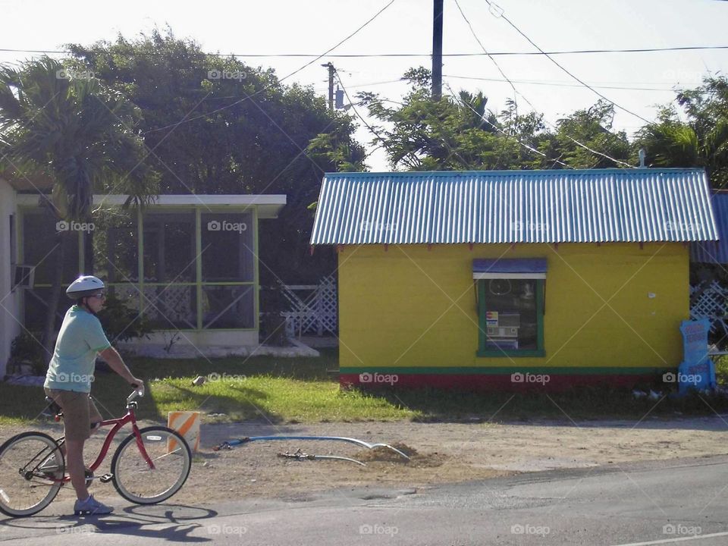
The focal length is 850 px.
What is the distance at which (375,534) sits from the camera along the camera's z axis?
6.52 metres

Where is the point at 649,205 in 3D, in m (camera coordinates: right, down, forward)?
(4.69, -1.10, 14.04)

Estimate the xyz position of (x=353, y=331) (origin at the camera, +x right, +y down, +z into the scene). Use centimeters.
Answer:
(-17, 98, 1417)

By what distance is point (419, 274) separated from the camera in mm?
14117

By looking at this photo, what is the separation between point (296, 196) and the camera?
25.8m

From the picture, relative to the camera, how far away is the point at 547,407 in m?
13.0

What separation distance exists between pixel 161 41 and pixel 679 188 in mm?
19514

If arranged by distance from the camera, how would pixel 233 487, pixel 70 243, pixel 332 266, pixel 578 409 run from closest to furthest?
1. pixel 233 487
2. pixel 578 409
3. pixel 70 243
4. pixel 332 266

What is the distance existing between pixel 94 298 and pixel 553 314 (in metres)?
8.66

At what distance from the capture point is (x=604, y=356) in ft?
45.4

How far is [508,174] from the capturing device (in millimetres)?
15070

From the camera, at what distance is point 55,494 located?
7.32 meters

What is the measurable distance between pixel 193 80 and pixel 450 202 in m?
15.7

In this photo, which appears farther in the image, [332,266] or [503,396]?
[332,266]

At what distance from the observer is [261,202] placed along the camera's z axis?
754 inches

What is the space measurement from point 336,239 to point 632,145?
11562mm

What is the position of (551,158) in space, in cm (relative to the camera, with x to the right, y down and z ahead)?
(572, -350, 2603)

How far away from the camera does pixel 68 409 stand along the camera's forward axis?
7051mm

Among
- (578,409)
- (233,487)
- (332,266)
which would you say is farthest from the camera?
(332,266)

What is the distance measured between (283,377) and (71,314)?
9284 mm

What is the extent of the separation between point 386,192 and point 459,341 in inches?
116

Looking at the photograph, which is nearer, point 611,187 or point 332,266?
point 611,187
